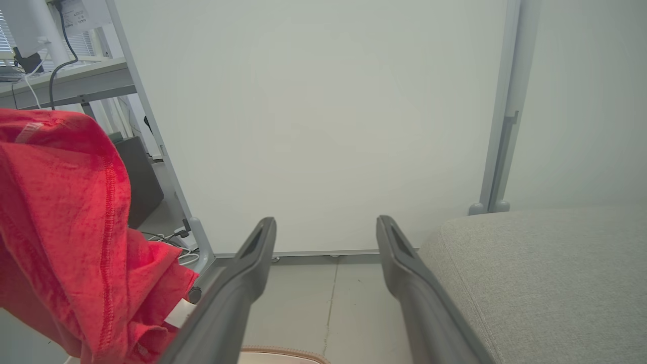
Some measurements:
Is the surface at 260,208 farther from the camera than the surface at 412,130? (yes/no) yes
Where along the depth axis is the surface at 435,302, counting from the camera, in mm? 68 millimeters
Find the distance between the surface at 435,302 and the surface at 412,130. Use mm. 675 millimeters
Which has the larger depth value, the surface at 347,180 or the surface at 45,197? the surface at 347,180
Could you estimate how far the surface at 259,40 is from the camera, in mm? 627 millimeters
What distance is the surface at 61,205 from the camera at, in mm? 168 millimeters
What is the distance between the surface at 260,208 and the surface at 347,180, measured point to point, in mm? 309 millimeters
